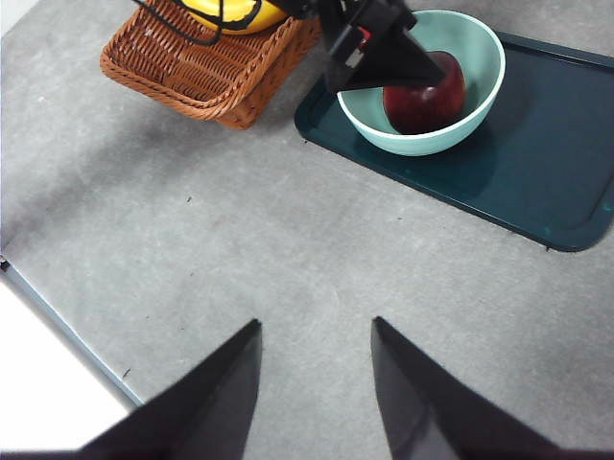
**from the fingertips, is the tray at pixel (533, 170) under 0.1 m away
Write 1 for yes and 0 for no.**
0

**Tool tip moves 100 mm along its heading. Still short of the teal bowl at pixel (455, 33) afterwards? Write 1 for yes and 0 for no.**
1

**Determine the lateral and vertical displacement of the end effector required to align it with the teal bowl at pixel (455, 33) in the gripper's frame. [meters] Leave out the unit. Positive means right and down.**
(+0.108, -0.092)

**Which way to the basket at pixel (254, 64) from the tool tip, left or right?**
left

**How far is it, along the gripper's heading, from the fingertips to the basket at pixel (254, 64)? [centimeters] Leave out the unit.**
28.8

